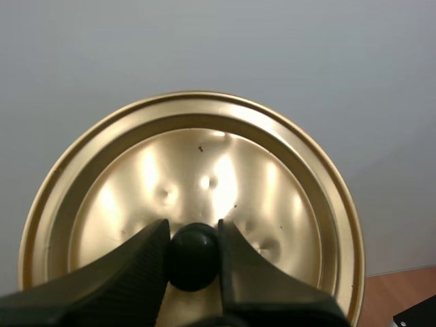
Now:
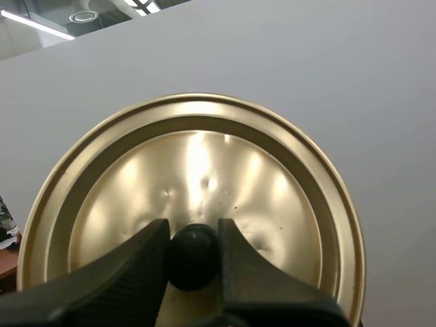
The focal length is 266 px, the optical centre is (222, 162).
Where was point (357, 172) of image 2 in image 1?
[303, 112]
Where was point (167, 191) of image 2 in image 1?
moved
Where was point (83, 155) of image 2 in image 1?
moved
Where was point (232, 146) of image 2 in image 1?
moved
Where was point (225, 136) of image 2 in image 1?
moved
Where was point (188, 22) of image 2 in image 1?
out of view
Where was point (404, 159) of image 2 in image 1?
[350, 104]
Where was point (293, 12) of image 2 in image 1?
out of view
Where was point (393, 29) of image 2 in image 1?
out of view
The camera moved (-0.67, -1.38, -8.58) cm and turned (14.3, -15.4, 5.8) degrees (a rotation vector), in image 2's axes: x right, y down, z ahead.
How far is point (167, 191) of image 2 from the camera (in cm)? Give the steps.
In image 1: it moved, so can't triangulate
Depth ~ 14.8 cm
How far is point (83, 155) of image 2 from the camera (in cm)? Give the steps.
In image 1: it moved, so can't triangulate
Depth ~ 14.6 cm
